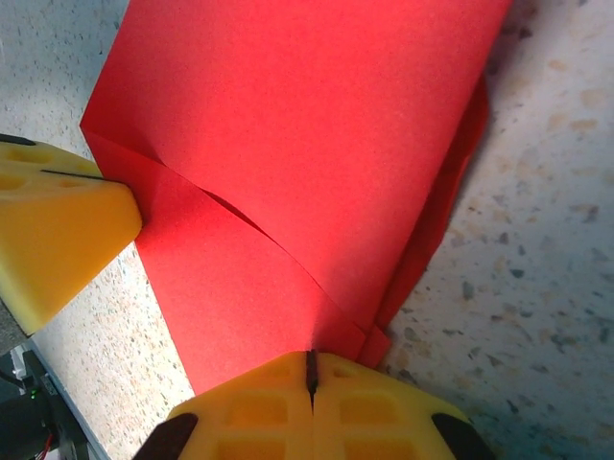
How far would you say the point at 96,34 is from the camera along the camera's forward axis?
0.151 m

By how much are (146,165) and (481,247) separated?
0.090 metres

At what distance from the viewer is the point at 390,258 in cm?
7.1

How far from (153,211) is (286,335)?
5.6 cm

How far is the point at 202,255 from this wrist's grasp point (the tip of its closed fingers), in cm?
4.6

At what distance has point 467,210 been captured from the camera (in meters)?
0.063

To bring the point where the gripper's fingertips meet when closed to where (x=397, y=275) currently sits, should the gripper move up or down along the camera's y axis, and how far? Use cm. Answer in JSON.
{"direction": "up", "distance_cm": 2.7}

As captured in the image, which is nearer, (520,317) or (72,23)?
(520,317)

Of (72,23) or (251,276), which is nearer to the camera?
(251,276)

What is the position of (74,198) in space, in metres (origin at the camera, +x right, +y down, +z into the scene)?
(-0.058, -0.009, 0.092)

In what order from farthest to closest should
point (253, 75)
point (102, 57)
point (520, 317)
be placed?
point (102, 57) → point (253, 75) → point (520, 317)

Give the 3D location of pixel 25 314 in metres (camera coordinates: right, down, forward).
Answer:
(-0.066, 0.019, 0.086)

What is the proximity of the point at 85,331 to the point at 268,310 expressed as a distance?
0.718 feet

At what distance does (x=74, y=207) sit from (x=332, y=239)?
0.065 metres

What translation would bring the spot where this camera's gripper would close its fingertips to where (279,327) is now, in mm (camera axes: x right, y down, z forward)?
(-9, -11, 3)

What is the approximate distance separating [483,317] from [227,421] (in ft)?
0.155

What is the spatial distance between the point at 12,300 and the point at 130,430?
186 millimetres

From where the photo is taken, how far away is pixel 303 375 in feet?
0.253

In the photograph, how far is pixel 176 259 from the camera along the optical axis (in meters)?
0.118

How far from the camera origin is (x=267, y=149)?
8.3cm

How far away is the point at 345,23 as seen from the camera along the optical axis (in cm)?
6.5

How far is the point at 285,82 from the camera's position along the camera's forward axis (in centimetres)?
7.6

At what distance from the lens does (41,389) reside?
0.401m

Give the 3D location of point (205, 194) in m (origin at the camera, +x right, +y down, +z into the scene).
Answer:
(-0.027, -0.011, 0.100)

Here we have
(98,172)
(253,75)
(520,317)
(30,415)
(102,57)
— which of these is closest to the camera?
(520,317)

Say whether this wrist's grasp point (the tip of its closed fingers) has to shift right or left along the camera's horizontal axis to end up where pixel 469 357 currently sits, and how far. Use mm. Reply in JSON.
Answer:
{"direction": "right", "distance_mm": 28}

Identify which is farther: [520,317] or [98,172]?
[98,172]
